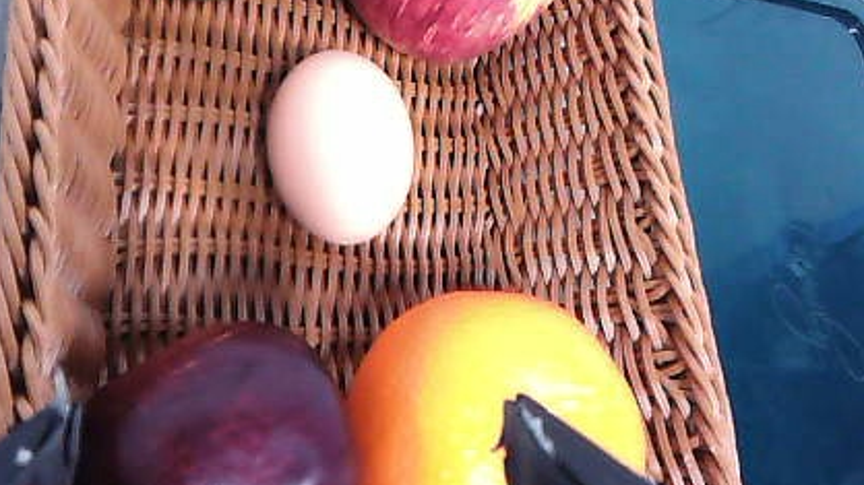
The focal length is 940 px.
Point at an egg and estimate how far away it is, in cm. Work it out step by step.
Pixel: (340, 120)
Edge pixels: (341, 52), (341, 242)
Size in pixels = 242 - 52 = 190 px
Physical size ≈ 5.8 cm
Distance from the camera = focal length · physical size / size in pixels = 940 · 5.8 / 190 = 28.7 cm
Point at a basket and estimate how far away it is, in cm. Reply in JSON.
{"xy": [141, 232], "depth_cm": 27.4}
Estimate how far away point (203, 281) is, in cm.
27.4
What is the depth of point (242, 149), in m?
0.294
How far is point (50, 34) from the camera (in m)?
0.224
